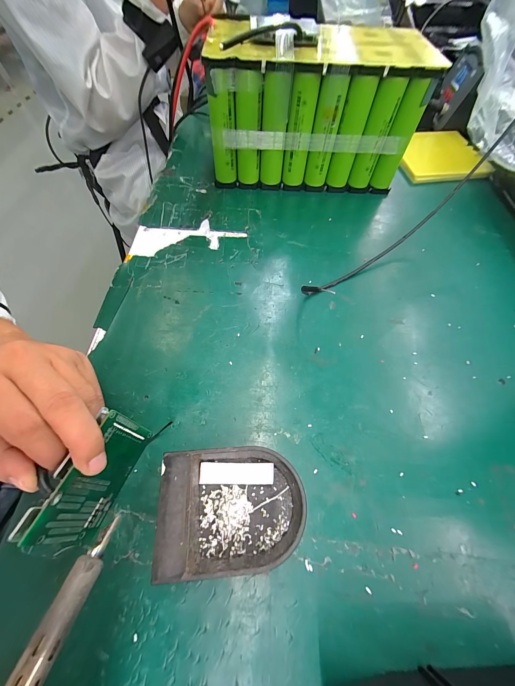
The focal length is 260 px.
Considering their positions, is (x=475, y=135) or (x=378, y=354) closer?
(x=378, y=354)

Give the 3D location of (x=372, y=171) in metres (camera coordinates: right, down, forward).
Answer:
(0.173, -0.258, 0.397)

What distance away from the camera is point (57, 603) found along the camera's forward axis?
0.109m

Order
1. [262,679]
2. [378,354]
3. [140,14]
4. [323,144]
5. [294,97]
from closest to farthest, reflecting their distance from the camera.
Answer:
1. [262,679]
2. [378,354]
3. [294,97]
4. [323,144]
5. [140,14]

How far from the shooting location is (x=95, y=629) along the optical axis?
16.9 cm

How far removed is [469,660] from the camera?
166 millimetres

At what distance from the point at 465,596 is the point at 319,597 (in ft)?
0.333

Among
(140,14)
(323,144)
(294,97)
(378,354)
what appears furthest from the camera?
(140,14)

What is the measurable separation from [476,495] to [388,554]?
89 millimetres

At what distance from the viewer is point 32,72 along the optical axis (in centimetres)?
54.0

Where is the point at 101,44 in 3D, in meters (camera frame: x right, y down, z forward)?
(-0.265, -0.505, 0.447)

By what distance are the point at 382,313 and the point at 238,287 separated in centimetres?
16.8

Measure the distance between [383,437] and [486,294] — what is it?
9.23 inches

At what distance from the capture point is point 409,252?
34.4cm

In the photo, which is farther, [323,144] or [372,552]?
[323,144]

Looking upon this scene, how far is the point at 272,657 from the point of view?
16.6cm

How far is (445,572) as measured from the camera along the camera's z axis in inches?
7.39

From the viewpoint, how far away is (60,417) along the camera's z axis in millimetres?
154

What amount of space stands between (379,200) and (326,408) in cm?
36.3

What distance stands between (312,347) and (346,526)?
15.4 cm

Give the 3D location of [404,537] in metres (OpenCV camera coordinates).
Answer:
(0.110, 0.145, 0.197)

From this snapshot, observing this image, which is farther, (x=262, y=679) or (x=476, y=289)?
(x=476, y=289)

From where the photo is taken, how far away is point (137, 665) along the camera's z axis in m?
0.162
